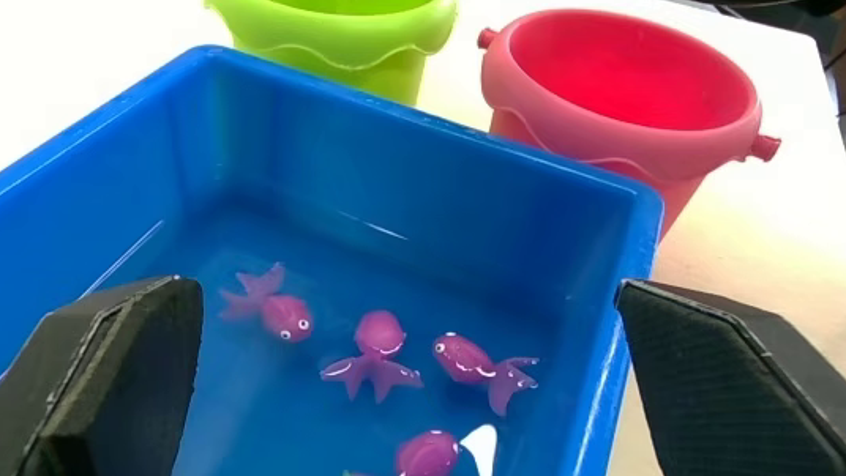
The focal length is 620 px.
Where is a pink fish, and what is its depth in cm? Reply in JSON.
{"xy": [379, 338], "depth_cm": 22.4}
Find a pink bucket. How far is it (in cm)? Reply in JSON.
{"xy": [617, 93], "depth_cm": 31.2}
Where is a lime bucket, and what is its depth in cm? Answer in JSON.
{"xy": [362, 32], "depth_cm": 26.4}
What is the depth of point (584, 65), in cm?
30.9
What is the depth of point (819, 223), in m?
0.368
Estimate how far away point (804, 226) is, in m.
0.365
